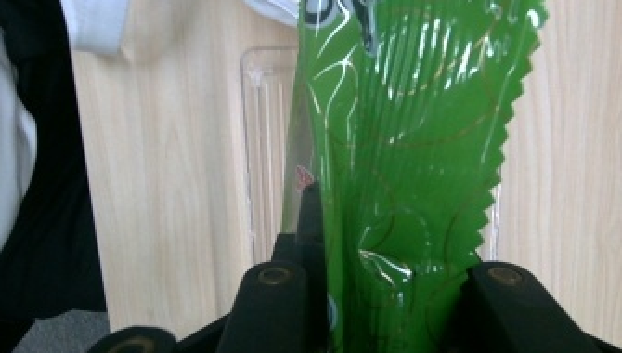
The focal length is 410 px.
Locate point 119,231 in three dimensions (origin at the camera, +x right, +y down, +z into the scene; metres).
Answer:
(-0.146, 0.042, 0.315)

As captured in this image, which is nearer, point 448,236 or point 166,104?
point 448,236

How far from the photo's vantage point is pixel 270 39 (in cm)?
30.1

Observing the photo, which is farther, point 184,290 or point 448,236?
point 184,290

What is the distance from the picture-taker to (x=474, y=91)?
2.50 inches

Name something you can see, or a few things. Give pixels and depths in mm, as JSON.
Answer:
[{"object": "crimped green foil", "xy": [403, 151], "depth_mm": 66}]

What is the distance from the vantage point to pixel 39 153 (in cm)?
36.3

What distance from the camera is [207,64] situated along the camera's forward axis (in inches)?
11.91

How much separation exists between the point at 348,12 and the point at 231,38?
0.257m

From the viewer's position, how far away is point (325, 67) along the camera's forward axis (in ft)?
0.217

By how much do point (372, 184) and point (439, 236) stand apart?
0.015 meters

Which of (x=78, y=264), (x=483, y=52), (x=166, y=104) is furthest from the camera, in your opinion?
(x=78, y=264)

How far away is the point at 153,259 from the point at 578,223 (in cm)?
35.2

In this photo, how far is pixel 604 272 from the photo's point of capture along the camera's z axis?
33.6cm

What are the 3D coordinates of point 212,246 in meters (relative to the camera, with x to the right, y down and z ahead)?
(-0.077, 0.055, 0.320)

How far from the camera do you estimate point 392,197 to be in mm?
67

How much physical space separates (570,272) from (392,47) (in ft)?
1.183

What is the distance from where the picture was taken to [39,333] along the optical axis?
1048 mm
